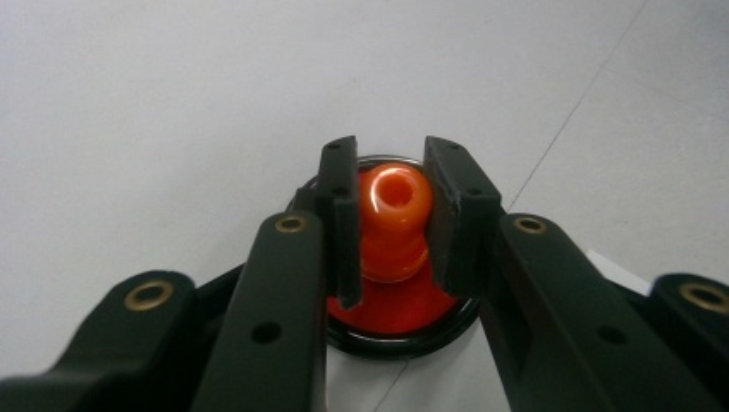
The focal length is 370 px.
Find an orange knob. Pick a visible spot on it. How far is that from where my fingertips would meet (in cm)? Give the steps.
Where the fingertips would meet: at (381, 189), depth ~ 10.8 cm
Orange knob: at (396, 194), depth ~ 10.1 cm
Forward = object depth - fingertip depth = 10.1 - 10.8 = -0.7 cm
Right of the fingertips ~ 0.4 cm
Down from the fingertips ~ 0.2 cm
Distance = sqrt(forward**2 + right**2 + down**2) = sqrt((-0.7)**2 + 0.4**2 + 0.2**2) = 0.8 cm
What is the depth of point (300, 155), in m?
0.148
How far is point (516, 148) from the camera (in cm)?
15.1
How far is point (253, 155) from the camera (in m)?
0.148
